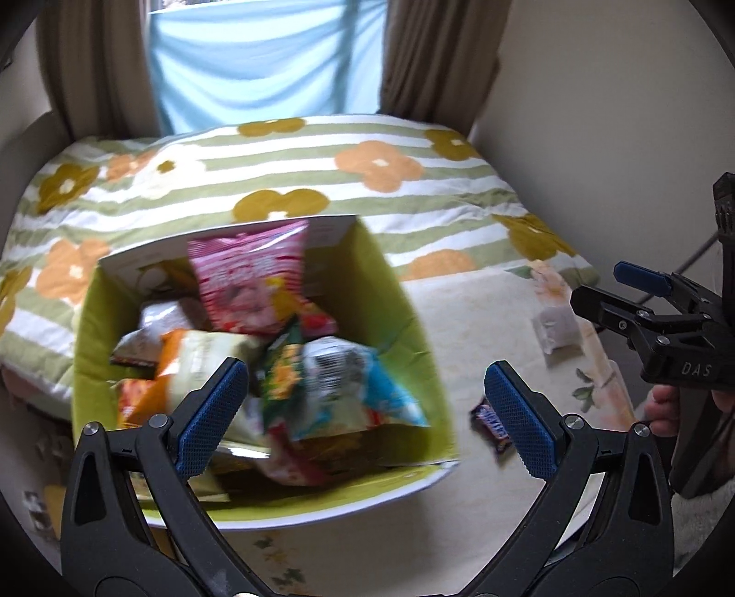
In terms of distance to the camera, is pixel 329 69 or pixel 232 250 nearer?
pixel 232 250

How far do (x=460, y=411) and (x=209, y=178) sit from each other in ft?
3.027

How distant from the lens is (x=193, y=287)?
0.306 meters

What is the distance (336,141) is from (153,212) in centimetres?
68.9

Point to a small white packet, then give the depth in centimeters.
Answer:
(558, 333), 38.5 centimeters

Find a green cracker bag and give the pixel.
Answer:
(285, 381)

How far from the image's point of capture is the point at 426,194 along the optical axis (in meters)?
0.889

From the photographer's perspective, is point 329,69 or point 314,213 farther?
point 329,69

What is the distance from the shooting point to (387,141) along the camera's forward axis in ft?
3.376

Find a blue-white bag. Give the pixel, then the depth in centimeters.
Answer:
(349, 381), 21.4 centimeters

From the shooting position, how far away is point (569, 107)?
2.463 feet

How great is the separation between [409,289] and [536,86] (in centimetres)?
121.0

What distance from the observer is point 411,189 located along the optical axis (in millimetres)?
892

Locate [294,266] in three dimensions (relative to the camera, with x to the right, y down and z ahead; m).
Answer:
(-0.066, -0.014, 0.251)

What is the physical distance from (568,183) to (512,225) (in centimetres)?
39.7

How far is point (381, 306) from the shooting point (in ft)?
0.932

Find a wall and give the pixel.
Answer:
(597, 115)

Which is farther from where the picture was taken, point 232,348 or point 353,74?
point 353,74

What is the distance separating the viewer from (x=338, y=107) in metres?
1.280

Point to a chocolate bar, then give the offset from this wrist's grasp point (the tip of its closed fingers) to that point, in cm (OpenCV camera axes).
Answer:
[492, 425], offset (16.1, 15.0, 17.4)

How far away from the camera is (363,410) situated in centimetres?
22.0

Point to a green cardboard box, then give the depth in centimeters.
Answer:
[391,299], 27.2 centimeters

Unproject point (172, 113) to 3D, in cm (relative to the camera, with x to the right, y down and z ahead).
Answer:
(-100.4, -86.8, 100.6)
